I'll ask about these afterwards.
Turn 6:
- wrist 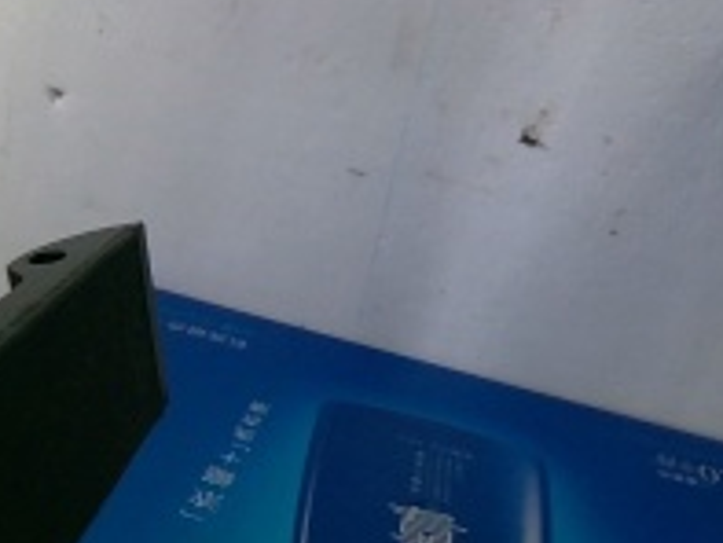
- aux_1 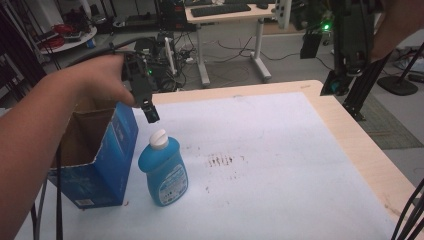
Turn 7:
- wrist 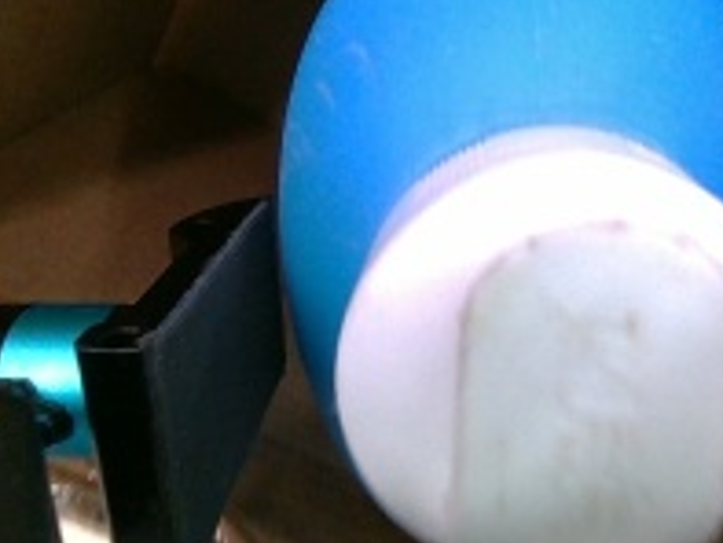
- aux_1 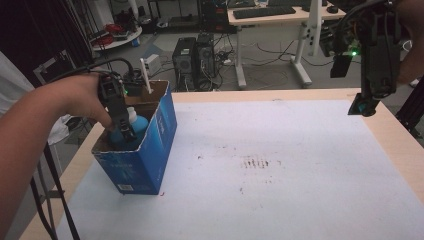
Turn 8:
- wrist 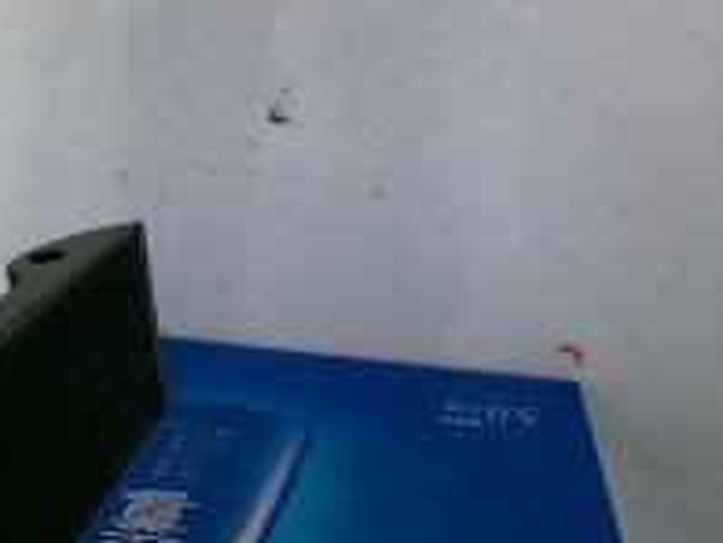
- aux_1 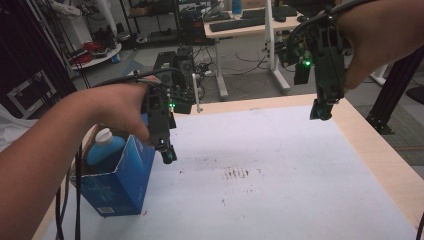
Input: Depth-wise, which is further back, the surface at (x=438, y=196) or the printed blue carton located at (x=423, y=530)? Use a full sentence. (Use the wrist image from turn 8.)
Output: For the surface at (x=438, y=196) versus the printed blue carton located at (x=423, y=530), the deeper object is the surface at (x=438, y=196).
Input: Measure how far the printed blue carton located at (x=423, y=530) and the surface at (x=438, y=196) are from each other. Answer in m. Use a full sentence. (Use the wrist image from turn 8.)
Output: As the crow flies, the printed blue carton located at (x=423, y=530) to the surface at (x=438, y=196) is 0.114 metres.
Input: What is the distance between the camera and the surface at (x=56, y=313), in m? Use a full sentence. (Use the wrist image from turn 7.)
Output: The depth of the surface at (x=56, y=313) is 0.081 metres.
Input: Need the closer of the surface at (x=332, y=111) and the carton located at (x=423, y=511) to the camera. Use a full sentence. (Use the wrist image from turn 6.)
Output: Checking the surface at (x=332, y=111) against the carton located at (x=423, y=511), the one with less depth is the carton located at (x=423, y=511).
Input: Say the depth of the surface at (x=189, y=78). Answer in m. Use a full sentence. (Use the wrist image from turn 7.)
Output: The depth at the surface at (x=189, y=78) is 0.247 metres.
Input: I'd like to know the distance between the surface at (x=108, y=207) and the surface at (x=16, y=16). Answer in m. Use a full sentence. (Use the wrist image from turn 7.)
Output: The surface at (x=108, y=207) and the surface at (x=16, y=16) sit about 0.040 metres from each other.
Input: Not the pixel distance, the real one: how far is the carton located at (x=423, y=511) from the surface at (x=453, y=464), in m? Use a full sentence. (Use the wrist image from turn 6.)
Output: As the crow flies, the carton located at (x=423, y=511) to the surface at (x=453, y=464) is 0.028 metres.
